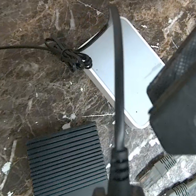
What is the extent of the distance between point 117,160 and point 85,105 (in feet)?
0.571

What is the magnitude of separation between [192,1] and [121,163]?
281 mm

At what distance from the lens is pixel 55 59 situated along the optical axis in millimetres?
257

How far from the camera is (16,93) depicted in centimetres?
24.7

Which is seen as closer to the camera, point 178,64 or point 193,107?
point 193,107

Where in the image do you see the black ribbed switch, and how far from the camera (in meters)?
(67, 184), 0.221 meters

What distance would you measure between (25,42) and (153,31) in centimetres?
15.2

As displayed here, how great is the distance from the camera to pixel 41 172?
0.218 meters

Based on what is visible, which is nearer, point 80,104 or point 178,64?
point 178,64

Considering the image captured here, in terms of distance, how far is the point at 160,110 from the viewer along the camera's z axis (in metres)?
0.080

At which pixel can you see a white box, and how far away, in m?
(134,61), 0.247 m

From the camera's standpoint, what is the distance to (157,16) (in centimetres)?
28.3

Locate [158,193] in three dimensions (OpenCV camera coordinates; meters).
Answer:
(0.066, 0.094, 0.258)

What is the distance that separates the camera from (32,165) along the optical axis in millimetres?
216

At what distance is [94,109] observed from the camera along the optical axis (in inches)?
10.14

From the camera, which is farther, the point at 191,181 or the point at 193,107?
the point at 191,181

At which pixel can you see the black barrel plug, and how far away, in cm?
[118,169], 8.4 cm

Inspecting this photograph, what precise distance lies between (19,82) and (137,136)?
0.136 metres

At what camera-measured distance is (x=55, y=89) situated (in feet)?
0.832

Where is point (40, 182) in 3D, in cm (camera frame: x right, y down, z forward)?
(-4.9, 6.7, 21.7)
